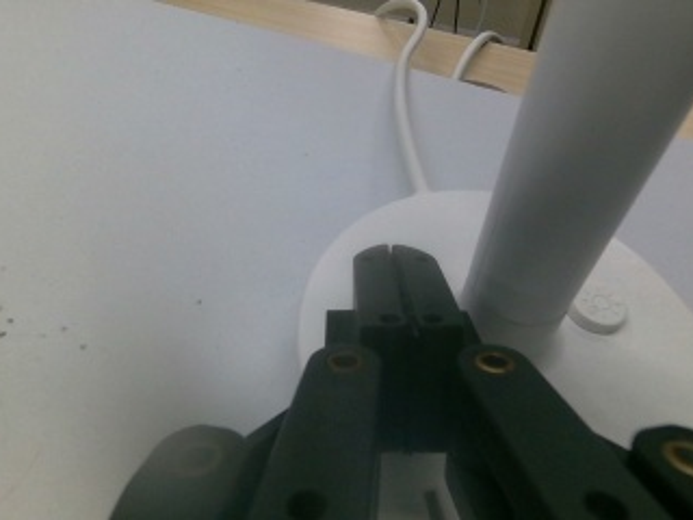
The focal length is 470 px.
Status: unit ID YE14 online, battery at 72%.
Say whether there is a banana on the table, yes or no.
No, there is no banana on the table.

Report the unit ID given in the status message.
The unit ID is YE14.

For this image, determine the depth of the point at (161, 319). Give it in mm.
150 mm

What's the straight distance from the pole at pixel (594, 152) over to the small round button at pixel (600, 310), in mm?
60 mm

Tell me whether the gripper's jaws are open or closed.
The gripper's jaws are closed, or very nearly so.

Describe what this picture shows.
A dark gripper is seen over a pale tabletop, in front of a round white base with a thick white pole, a small round knob and a white cable.

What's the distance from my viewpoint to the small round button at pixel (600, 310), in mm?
113 mm

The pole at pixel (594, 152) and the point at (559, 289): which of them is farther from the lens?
The point at (559, 289)

